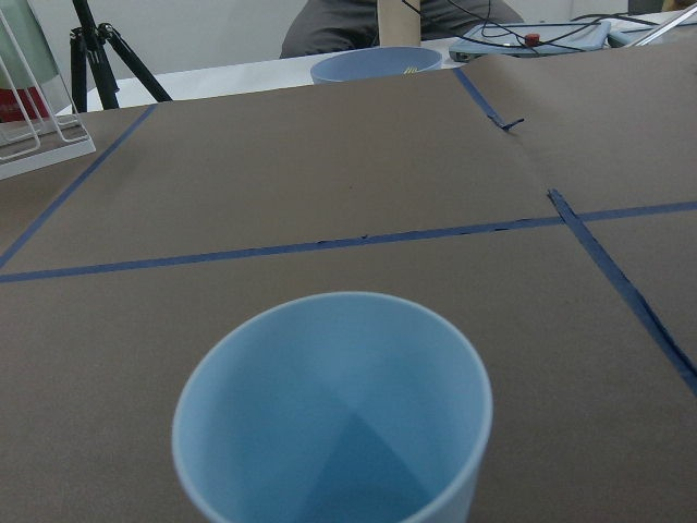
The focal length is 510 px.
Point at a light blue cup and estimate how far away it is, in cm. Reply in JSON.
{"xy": [340, 409], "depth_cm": 16.7}
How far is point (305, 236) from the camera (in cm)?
35.0
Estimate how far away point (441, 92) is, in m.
0.58
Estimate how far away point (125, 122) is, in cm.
62.3
